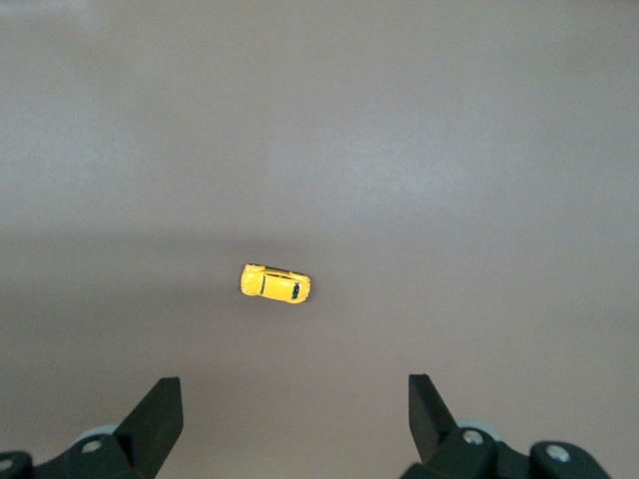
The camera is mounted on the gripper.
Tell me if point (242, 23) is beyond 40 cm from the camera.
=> Yes.
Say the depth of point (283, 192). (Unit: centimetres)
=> 59.3 cm.
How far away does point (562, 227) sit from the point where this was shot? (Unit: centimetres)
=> 58.9 cm.
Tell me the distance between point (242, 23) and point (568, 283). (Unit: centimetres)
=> 63.6 cm.
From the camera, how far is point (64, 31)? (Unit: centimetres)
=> 57.1 cm.
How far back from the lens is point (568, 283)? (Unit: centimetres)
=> 59.9 cm.
